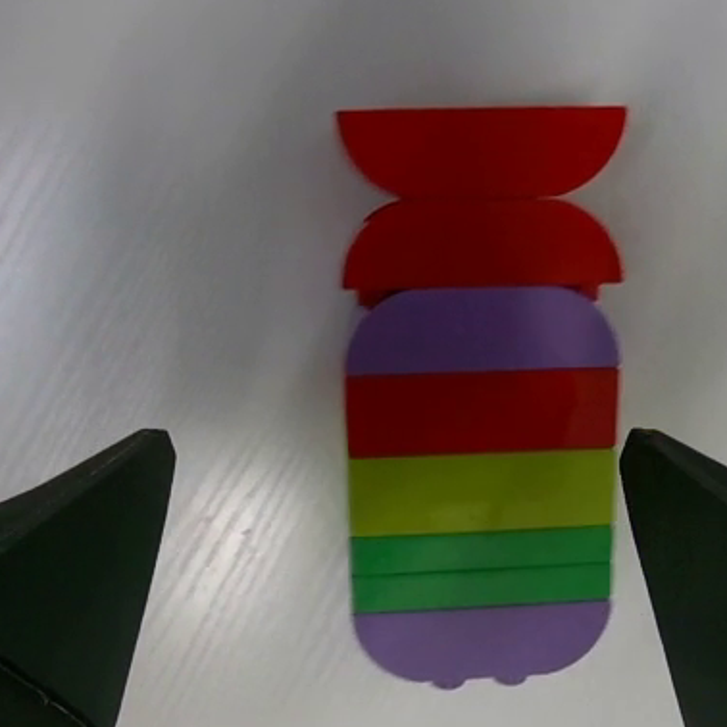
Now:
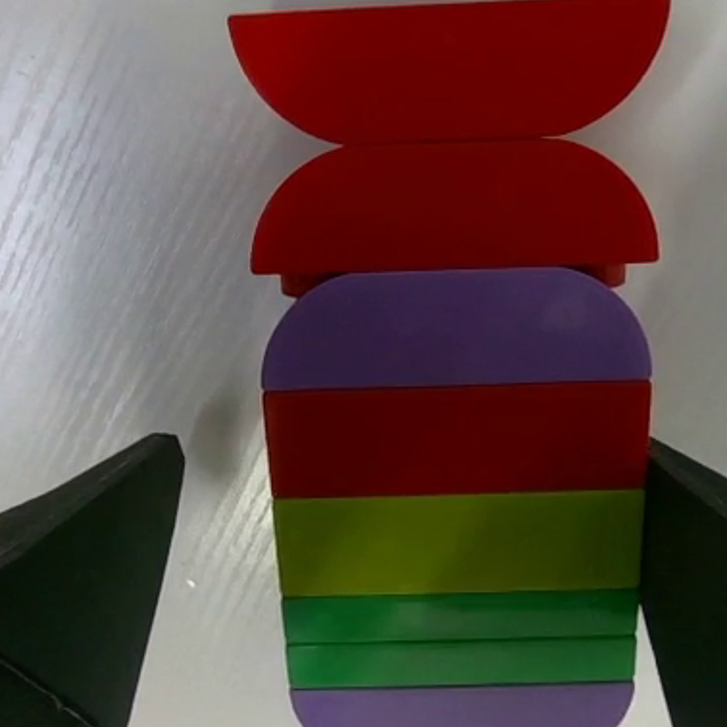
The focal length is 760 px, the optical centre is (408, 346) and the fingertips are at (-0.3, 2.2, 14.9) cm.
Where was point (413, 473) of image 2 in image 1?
[452, 437]
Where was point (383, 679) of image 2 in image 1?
[423, 603]
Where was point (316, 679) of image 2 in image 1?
[371, 605]
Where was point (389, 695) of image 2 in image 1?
[427, 616]
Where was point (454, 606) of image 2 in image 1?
[479, 542]
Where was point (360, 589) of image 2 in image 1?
[409, 530]
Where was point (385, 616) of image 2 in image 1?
[426, 551]
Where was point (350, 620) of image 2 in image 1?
[400, 555]
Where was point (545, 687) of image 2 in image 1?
[545, 606]
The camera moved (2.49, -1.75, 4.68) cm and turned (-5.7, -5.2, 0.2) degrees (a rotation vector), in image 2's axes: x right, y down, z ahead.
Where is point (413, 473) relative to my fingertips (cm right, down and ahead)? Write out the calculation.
Match in image 1: (452, 437)
Lens distortion: small
Without the rotation = (452, 437) rotated by (5.7, 5.2, -0.2) degrees = (521, 361)
Parallax in y = 361 - 473 = -112 px
Pixels from centre = 361 - 346 = 15 px
Depth = (focal length * move down - pixels from centre * move ahead) / parallax = (760 * (-1.75) - 15 * 4.68) / (-112) = (-1330 - 70.2) / (-112) = -1400.2 / (-112) = 12.5 cm
Right of the camera = (x - centre x) * depth / focal length = (413 - 408) * 12.5 / 760 = 0.1 cm
Down from the camera = (y - centre y) * depth / focal length = (473 - 346) * 12.5 / 760 = 2.1 cm
Offset = (right, down, depth) - fingertips = (0.1, 2.1, 12.5) - (-0.3, 2.2, 14.9) = (0.4, -0.1, -2.4) cm
Between the fingers? no
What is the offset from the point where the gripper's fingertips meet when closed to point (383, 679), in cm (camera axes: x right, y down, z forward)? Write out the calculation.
Match in image 1: (423, 603)
Lens distortion: small
Without the rotation = (423, 603) rotated by (5.7, 5.2, -0.2) degrees = (492, 522)
Parallax in y = 522 - 679 = -157 px
Pixels from centre = 522 - 346 = 176 px
Depth = (focal length * move down - pixels from centre * move ahead) / parallax = (760 * (-1.75) - 176 * 4.68) / (-157) = (-1330 - 823.68) / (-157) = -2153.68 / (-157) = 13.7 cm
Right of the camera = (x - centre x) * depth / focal length = (383 - 408) * 13.7 / 760 = -0.5 cm
Down from the camera = (y - centre y) * depth / focal length = (679 - 346) * 13.7 / 760 = 6.0 cm
Offset = (right, down, depth) - fingertips = (-0.5, 6.0, 13.7) - (-0.3, 2.2, 14.9) = (-0.2, 3.8, -1.2) cm
Between the fingers? maybe
